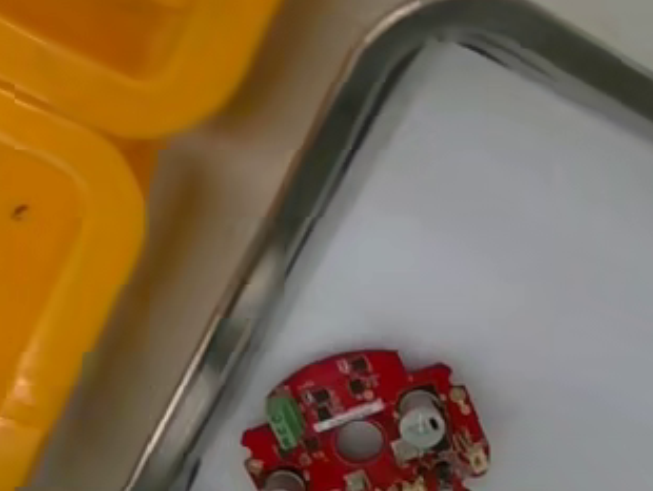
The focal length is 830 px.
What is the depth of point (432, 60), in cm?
26.3
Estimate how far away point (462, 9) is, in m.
0.232
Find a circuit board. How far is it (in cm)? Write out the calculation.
Location: (365, 456)
Edge pixels: (258, 490), (476, 418)
Span in pixels = √((476 − 258)² + (490 − 418)²) = 230 px
Real span ≈ 8.8 cm
Depth = focal length × real span / span in pixels = 830 × 8.8 / 230 = 31.8 cm
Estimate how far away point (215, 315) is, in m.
0.273
